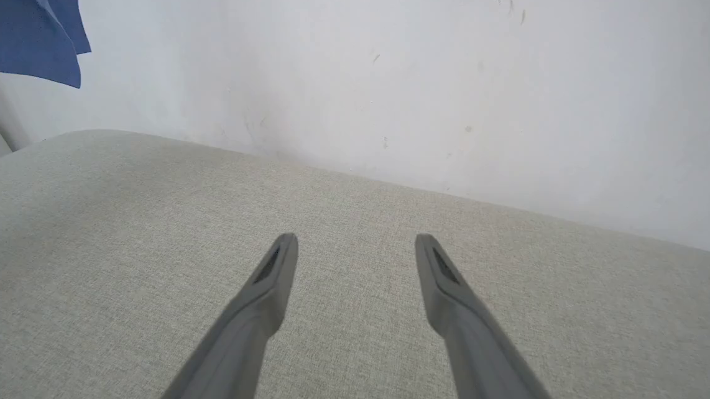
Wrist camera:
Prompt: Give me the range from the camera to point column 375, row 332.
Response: About 0.207m

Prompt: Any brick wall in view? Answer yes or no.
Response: No

